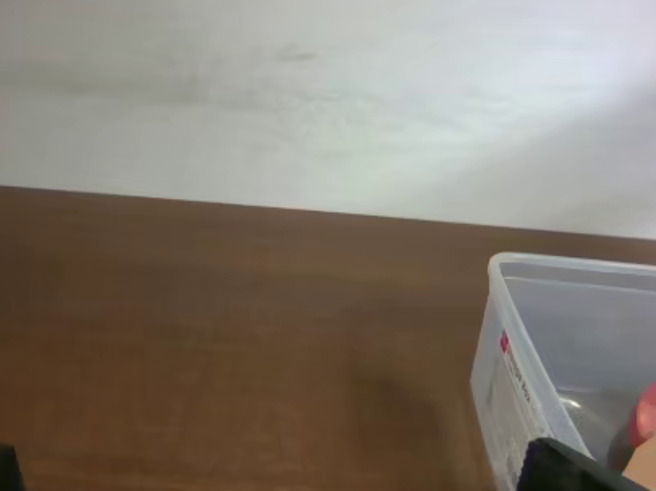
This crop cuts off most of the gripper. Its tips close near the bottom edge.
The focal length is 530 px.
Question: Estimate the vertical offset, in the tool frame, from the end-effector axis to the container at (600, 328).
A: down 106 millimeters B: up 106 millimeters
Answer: A

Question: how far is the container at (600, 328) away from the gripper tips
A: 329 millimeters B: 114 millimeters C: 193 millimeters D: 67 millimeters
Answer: A

